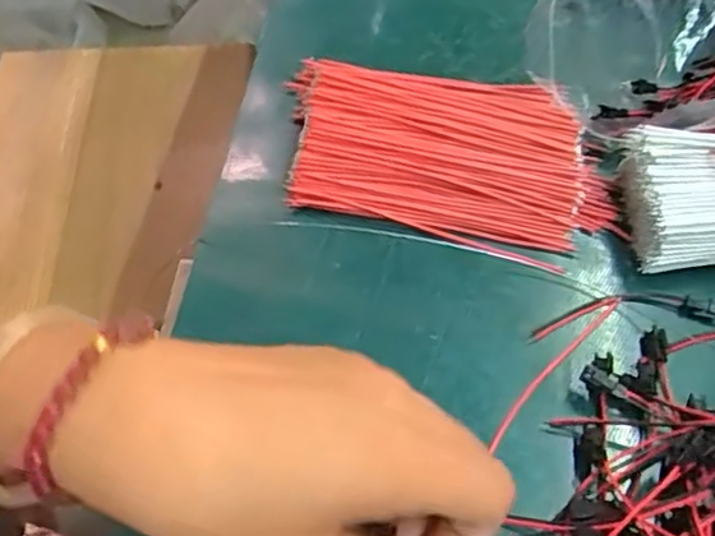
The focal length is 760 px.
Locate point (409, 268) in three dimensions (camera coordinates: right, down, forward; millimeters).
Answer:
(25, 0, 364)

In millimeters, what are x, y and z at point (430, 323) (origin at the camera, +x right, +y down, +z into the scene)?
(34, 26, 351)

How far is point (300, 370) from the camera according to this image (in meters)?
0.22

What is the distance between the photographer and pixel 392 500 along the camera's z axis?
210 mm

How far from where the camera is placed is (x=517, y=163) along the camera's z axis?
0.39 m

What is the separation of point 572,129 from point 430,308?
126mm

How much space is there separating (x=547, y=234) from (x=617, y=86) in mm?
113

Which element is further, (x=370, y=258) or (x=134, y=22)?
(x=134, y=22)

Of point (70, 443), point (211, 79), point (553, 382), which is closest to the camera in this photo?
point (70, 443)

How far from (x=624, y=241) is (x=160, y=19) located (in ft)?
4.30

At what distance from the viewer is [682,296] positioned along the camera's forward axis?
362 millimetres

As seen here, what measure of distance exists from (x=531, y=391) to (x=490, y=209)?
0.10 meters

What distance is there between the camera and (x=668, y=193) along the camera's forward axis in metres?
0.36

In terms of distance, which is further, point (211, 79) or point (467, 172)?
point (211, 79)

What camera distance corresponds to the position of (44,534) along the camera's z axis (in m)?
0.48

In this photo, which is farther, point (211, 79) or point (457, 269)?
point (211, 79)

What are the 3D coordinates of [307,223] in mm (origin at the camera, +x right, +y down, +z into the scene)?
(-25, -22, 373)

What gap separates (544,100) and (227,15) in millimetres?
1098

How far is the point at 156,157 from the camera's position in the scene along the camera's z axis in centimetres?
71.1

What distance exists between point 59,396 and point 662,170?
11.59 inches

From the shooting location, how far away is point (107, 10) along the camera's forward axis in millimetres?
1482

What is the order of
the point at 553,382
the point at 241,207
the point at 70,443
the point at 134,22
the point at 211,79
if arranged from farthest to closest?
the point at 134,22 > the point at 211,79 > the point at 241,207 > the point at 553,382 > the point at 70,443

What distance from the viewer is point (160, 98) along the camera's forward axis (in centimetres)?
74.9
